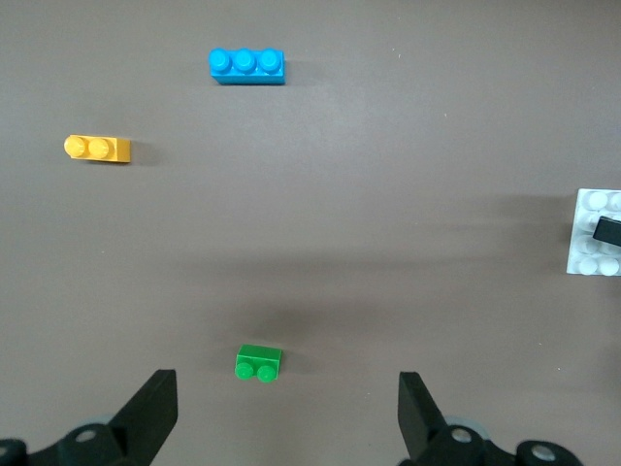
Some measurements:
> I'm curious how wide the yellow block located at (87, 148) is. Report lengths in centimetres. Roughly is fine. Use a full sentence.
The real-world width of the yellow block located at (87, 148) is close to 3 centimetres.
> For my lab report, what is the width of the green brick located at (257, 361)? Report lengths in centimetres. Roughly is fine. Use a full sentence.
For the green brick located at (257, 361), the width is 6 centimetres.
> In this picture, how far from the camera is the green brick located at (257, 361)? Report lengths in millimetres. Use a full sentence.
The range from the camera to the green brick located at (257, 361) is 540 millimetres.
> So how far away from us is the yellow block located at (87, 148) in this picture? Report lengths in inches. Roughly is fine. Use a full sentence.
From the viewpoint of this photo, the yellow block located at (87, 148) is 19 inches away.
